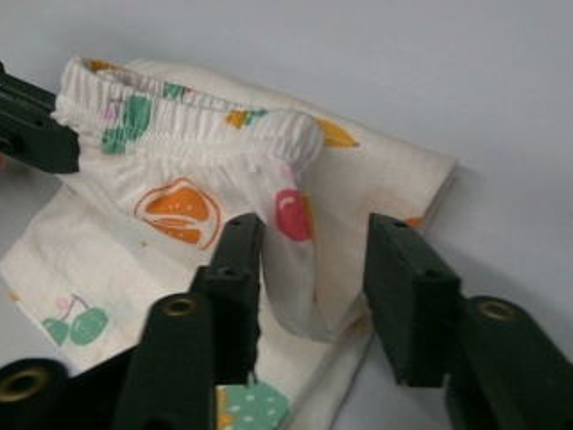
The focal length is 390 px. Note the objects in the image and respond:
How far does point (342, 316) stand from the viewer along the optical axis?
10.0cm

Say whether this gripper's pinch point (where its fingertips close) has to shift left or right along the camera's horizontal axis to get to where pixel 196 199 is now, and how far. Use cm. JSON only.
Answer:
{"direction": "left", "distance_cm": 3.2}

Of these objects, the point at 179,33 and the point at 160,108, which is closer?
the point at 160,108

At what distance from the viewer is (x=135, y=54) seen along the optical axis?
0.782 ft

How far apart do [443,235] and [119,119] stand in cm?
11.3

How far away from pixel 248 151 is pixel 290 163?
0.012m

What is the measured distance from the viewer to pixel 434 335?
0.234ft

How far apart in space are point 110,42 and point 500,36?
0.754 ft

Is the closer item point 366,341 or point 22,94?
point 366,341

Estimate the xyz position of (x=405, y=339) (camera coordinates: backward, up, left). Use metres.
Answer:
(-0.073, -0.023, -0.022)

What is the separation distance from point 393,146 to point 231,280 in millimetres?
86

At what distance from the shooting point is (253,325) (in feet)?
0.233

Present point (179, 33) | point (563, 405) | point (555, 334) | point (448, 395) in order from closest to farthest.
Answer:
point (563, 405), point (448, 395), point (555, 334), point (179, 33)

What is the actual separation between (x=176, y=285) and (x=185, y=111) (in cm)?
6.6

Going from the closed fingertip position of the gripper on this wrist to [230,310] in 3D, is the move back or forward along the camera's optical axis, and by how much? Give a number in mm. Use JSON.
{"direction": "back", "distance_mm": 43}

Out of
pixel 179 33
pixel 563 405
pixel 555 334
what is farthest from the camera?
pixel 179 33

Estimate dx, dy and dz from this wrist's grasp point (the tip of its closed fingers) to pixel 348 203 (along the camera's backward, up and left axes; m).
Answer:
(-0.014, 0.010, -0.014)

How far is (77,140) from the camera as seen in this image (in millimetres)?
142

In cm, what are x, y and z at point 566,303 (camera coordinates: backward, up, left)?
(-11.0, -2.5, -7.8)

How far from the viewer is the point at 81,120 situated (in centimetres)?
13.8

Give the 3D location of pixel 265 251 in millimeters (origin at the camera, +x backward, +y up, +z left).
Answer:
(-94, -9, 5)

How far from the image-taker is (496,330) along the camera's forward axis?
62 mm

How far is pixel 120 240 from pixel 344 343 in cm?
10.6

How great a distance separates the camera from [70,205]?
189 mm

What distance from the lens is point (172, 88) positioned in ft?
0.424

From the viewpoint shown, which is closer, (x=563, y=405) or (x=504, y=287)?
(x=563, y=405)

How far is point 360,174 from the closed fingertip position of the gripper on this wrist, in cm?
3.3
